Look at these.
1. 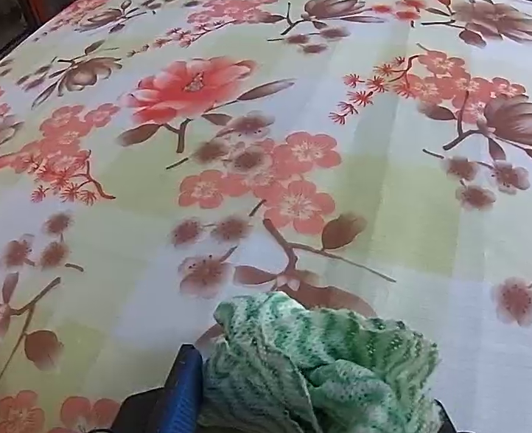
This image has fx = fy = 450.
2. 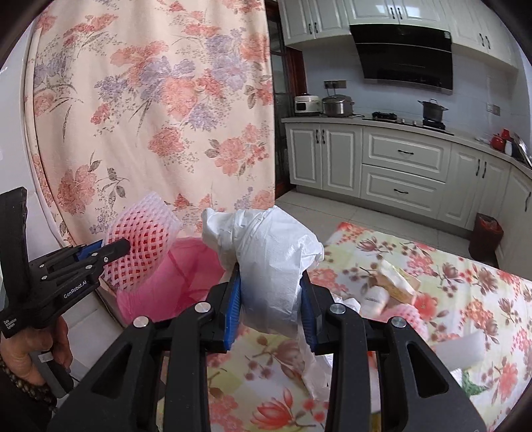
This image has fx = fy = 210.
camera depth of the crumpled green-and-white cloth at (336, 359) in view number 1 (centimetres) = 10
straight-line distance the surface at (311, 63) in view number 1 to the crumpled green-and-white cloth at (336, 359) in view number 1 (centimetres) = 21
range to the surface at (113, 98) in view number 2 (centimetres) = 28
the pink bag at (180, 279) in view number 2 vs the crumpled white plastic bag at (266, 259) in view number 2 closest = crumpled white plastic bag
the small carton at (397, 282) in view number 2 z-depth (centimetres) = 28
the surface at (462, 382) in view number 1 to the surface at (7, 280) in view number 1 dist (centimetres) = 19
